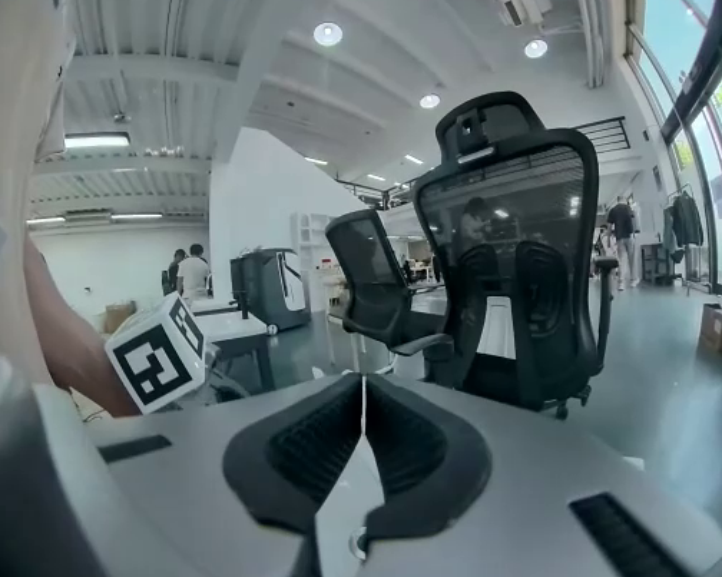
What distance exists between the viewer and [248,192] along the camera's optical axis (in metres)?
2.94

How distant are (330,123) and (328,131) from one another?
0.22 metres

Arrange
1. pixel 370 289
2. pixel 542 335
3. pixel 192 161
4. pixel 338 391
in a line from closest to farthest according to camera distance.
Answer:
pixel 338 391
pixel 542 335
pixel 370 289
pixel 192 161

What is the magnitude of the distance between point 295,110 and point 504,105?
6503 mm

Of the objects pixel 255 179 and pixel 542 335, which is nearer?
pixel 542 335

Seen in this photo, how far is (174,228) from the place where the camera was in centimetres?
379.1

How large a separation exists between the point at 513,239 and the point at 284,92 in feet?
20.99

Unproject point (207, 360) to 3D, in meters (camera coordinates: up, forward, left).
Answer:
(-0.076, 0.193, 0.157)

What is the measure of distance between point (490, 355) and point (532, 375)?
117 millimetres

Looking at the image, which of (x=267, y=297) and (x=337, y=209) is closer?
(x=267, y=297)

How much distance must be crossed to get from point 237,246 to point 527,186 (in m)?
3.30

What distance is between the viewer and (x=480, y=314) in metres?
0.54

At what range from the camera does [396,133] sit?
17.227ft

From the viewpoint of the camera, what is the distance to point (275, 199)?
11.049ft

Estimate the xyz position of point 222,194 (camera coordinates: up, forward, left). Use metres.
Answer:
(1.291, 2.559, 1.958)

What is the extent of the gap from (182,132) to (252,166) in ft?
4.15

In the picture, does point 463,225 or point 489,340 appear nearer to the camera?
point 489,340

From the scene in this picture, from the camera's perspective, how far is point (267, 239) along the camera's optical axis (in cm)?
325.5

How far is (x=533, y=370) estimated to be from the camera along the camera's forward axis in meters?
0.44

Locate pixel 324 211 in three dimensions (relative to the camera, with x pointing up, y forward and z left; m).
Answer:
(1.589, 4.234, 0.761)

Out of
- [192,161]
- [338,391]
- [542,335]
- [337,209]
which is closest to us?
[338,391]

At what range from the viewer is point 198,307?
2.10 meters

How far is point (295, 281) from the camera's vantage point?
277.4cm
